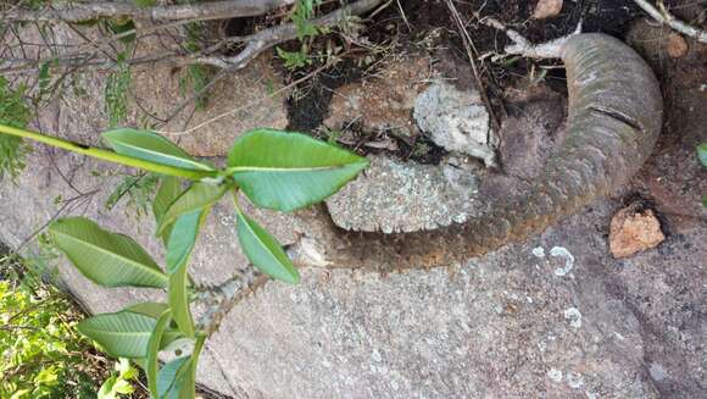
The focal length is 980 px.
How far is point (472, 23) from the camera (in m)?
0.960
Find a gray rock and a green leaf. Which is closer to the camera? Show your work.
Gray rock: pixel (407, 197), depth ≈ 103.0 cm
Green leaf: pixel (289, 168), depth ≈ 66.3 cm
Compare the depths: 66.3 < 103.0
Closer: green leaf
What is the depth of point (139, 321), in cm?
82.3
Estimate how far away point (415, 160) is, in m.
1.024
